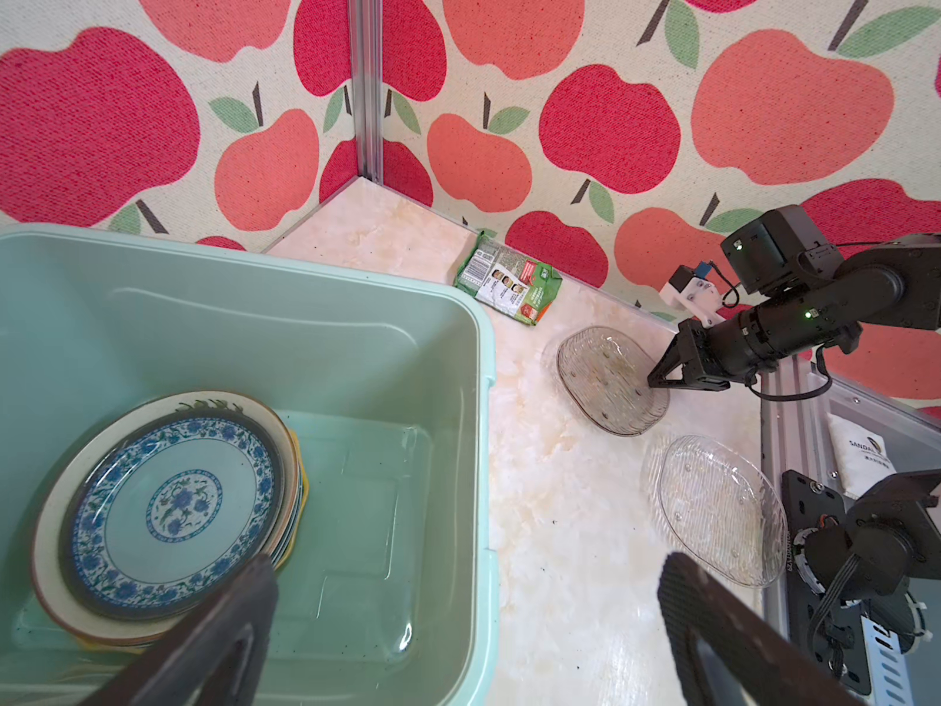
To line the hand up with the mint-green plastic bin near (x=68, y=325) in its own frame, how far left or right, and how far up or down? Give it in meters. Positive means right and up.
(-0.313, -0.038)
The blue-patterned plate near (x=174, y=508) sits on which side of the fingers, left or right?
left
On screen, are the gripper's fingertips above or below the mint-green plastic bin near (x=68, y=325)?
below
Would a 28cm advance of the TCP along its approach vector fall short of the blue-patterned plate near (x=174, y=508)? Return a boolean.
false
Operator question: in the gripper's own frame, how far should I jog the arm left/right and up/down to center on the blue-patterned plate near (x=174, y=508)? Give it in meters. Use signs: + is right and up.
(-0.237, -0.167)
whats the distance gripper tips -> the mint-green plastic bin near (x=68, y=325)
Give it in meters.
0.389
